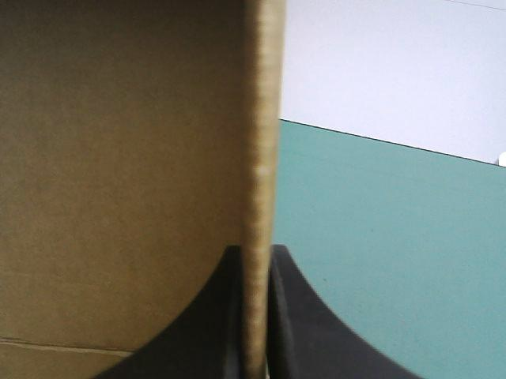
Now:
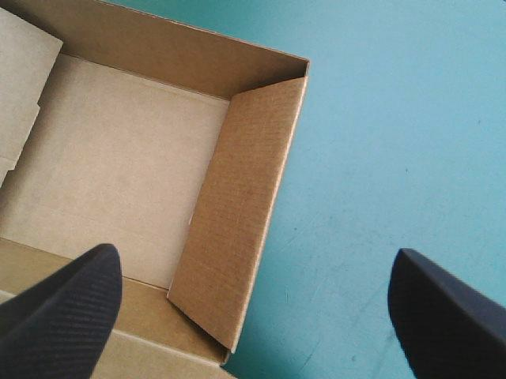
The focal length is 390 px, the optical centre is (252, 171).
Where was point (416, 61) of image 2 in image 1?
[317, 195]
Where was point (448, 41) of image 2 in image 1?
[338, 177]
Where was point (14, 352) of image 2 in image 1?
on the gripper
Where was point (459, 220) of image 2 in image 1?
[378, 316]
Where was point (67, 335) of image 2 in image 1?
on the gripper
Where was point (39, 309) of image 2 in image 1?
on the gripper
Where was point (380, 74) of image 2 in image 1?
[292, 208]
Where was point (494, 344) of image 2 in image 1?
on the gripper
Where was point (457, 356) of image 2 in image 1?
on the gripper
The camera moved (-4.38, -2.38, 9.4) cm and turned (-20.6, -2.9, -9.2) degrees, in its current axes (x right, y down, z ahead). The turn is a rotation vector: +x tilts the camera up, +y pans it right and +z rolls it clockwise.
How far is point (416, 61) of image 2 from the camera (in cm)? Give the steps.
Match in image 1: (317, 195)
Lens distortion: small
Corrected for the turn = (317, 195) rotated by (20.6, 2.9, 9.2) degrees = (347, 64)
Parallax in x = 347 - 416 = -69 px
Pixels from centre = 347 - 252 = 95 px
Depth = (focal length · move right - pixels from centre · move ahead) / parallax = (390 · (-4.38) - 95 · 9.4) / (-69) = (-1708.2 - 893) / (-69) = -2601.2 / (-69) = 37.7 cm
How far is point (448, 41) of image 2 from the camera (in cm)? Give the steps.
Match in image 1: (338, 177)
Lens distortion: small
Corrected for the turn = (338, 177) rotated by (20.6, 2.9, 9.2) degrees = (374, 48)
Parallax in x = 374 - 448 = -74 px
Pixels from centre = 374 - 252 = 122 px
Depth = (focal length · move right - pixels from centre · move ahead) / parallax = (390 · (-4.38) - 122 · 9.4) / (-74) = (-1708.2 - 1146.8) / (-74) = -2855 / (-74) = 38.6 cm
